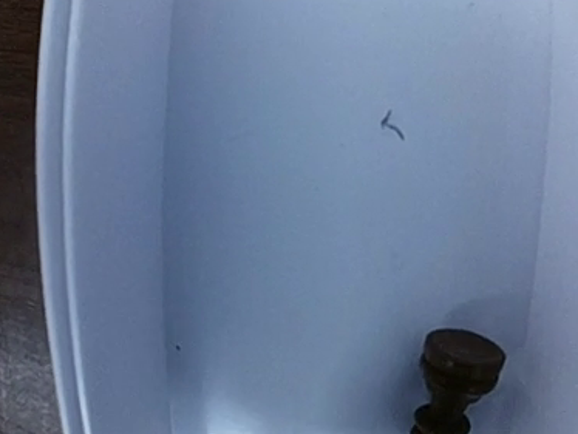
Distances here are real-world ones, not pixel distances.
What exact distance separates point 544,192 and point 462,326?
0.106 feet

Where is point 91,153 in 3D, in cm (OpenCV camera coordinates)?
(-2.9, -0.9, 7.4)

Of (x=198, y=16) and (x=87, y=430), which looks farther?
(x=198, y=16)

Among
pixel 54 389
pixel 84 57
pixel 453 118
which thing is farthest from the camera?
pixel 54 389

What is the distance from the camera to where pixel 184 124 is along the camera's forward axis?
10.3 cm

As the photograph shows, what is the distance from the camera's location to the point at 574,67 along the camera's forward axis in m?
0.092

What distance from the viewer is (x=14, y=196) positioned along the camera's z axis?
11.3 cm

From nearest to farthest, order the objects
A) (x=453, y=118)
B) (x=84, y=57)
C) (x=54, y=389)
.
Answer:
(x=84, y=57)
(x=453, y=118)
(x=54, y=389)

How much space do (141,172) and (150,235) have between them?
0.014m

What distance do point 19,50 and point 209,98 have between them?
2.01 inches

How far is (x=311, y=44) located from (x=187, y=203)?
0.040 m

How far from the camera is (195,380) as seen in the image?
0.361 ft

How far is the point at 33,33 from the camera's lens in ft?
0.354

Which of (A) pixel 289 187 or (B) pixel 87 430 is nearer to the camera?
(B) pixel 87 430

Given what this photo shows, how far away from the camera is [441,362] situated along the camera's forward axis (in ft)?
0.309

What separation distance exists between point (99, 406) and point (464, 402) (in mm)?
68

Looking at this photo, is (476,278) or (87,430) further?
(476,278)

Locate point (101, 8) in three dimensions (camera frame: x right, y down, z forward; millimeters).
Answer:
(-29, -31, 71)

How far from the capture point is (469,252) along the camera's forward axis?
9.9cm

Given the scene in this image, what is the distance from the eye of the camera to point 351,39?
0.097 metres

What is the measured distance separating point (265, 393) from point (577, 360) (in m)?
0.069

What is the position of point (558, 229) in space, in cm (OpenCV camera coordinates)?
(5.4, 0.2, 9.6)

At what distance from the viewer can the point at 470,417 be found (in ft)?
0.341
